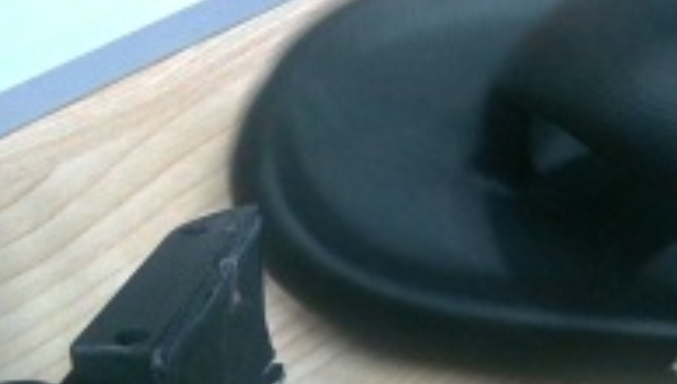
Query: the depth at the spot at pixel 92,12? Answer in a sentence.
Result: I'd say 210 millimeters.
Query: the depth at the spot at pixel 486,36? Answer in a sentence.
Result: I'd say 185 millimeters.
Query: the depth at the spot at pixel 612,291? Answer in a sentence.
Result: I'd say 141 millimeters.
Query: the depth at the spot at pixel 144,64? Answer in a sentence.
Result: I'd say 210 millimeters.
Query: the depth at the spot at pixel 413,15? Answer in a sentence.
Result: I'd say 192 millimeters.
